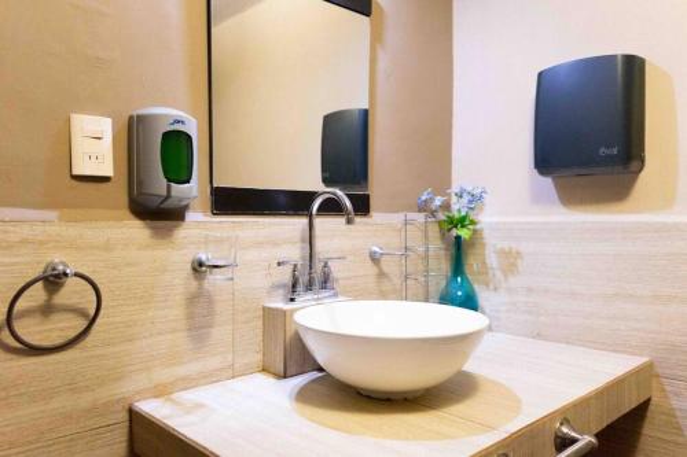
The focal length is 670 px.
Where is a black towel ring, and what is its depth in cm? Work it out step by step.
Position in the image: (57, 277)
Edges: (15, 341), (87, 275)
Span in the image = √((87 - 15)² + (341 - 275)²) = 98 px
True span ≈ 17.6 cm
Depth = focal length × true span / span in the image = 670 × 17.6 / 98 = 120.3 cm
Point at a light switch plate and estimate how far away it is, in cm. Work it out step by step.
Position in the image: (91, 146)
Edges: (85, 114), (95, 174)
Span in the image = √((95 - 85)² + (174 - 114)²) = 61 px
True span ≈ 11.6 cm
Depth = focal length × true span / span in the image = 670 × 11.6 / 61 = 127.4 cm
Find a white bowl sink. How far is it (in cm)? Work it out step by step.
Position in the image: (390, 343)
Edges: (302, 339), (476, 346)
Span in the image = √((476 - 302)² + (346 - 339)²) = 174 px
True span ≈ 32.5 cm
Depth = focal length × true span / span in the image = 670 × 32.5 / 174 = 125.1 cm
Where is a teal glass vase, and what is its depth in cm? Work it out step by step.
Position in the image: (459, 282)
Edges: (455, 236), (460, 306)
Span in the image = √((460 - 455)² + (306 - 236)²) = 70 px
True span ≈ 20.0 cm
Depth = focal length × true span / span in the image = 670 × 20.0 / 70 = 191.4 cm
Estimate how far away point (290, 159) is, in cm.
164.3
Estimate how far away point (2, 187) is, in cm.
118.3
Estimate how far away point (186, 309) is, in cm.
139.8
